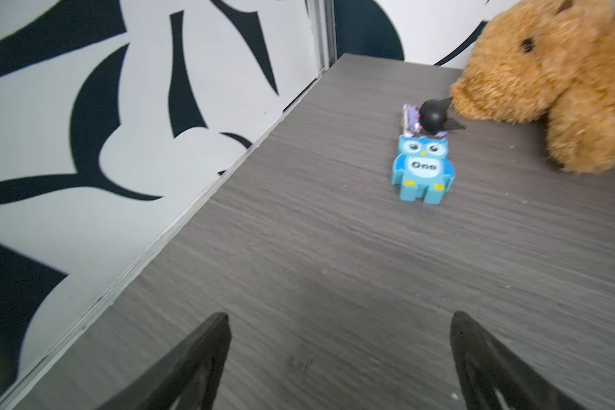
> how much further does the gripper need to advance to be level with the brown teddy bear at pixel (568, 81)
0.181 metres.
> In the direction the gripper is pointing, how far off is the blue owl toy at pixel (422, 170)?
0.141 metres.
> Where does the brown teddy bear at pixel (568, 81) sit laterally compared with the fingertips?
Right: 0.225 metres.
> Figure out whether the blue owl toy at pixel (422, 170) lies left or right of the hand.
Right.
> To center the gripper's aim on the brown teddy bear at pixel (568, 81), which vertical direction in the camera picture?
Up.
